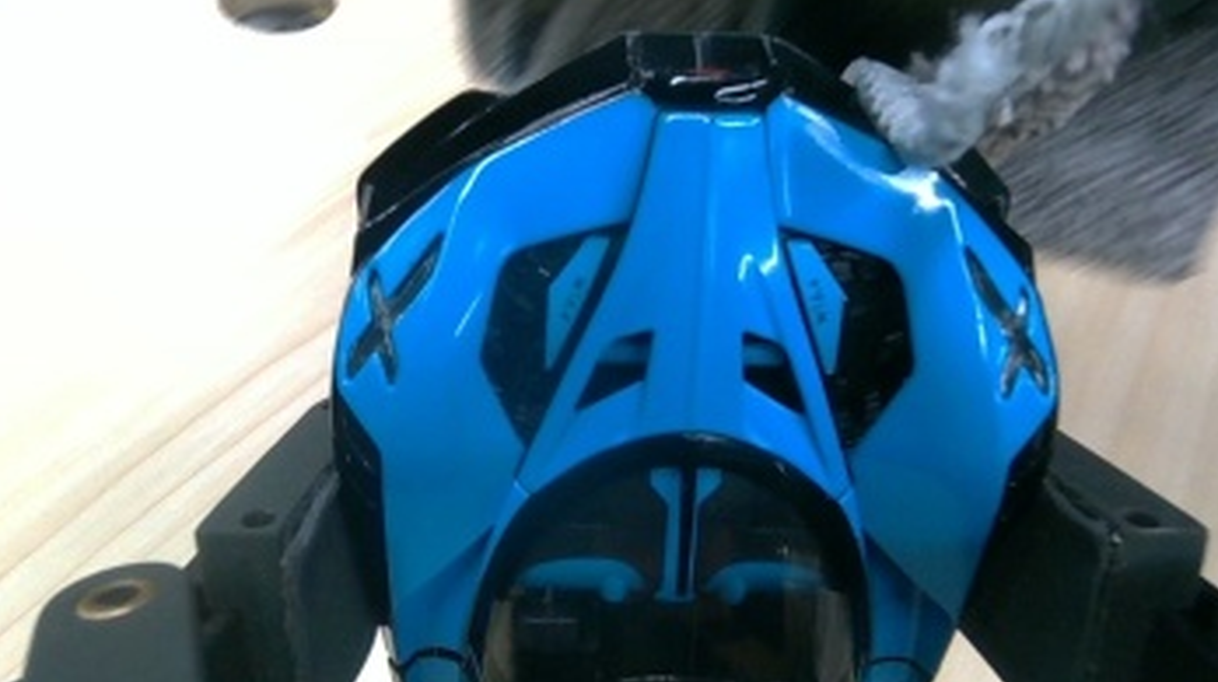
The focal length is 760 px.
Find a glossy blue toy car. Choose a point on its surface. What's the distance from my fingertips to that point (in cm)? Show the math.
Where the fingertips would meet: at (646, 432), depth ~ 11.4 cm
Glossy blue toy car: at (698, 354), depth ~ 6.5 cm
Ahead = object depth - fingertip depth = 6.5 - 11.4 = -4.9 cm
Right of the fingertips ~ 0.0 cm
Down from the fingertips ~ -1.0 cm
Straight-line distance = sqrt(ahead**2 + right**2 + down**2) = sqrt((-4.9)**2 + 0.0**2 + (-1.0)**2) = 5.0 cm
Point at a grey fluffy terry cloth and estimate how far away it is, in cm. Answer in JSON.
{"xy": [1118, 173], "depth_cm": 12.4}
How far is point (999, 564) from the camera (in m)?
0.08
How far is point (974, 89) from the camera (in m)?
0.08
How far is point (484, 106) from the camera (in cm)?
6.8
